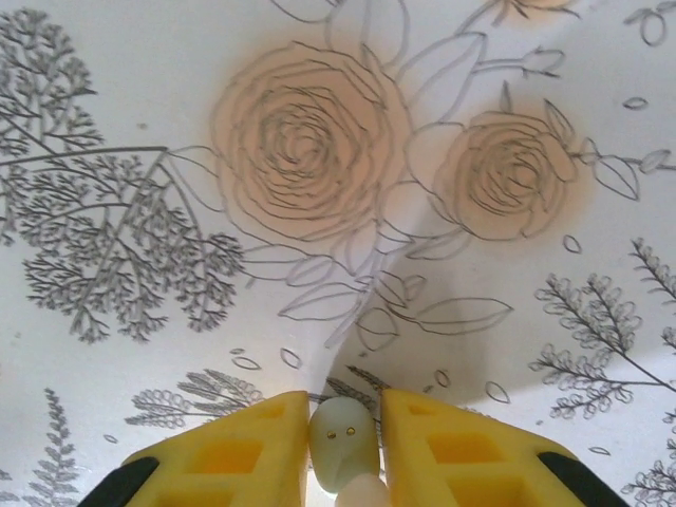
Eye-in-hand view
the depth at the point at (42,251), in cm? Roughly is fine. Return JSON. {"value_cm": 9}
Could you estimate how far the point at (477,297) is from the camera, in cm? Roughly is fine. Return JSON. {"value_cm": 9}
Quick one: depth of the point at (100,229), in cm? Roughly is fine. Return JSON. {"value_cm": 9}
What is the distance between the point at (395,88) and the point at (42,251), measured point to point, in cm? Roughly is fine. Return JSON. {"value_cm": 8}
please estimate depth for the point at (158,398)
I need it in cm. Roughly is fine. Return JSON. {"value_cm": 10}
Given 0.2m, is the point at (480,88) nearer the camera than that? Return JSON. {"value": true}
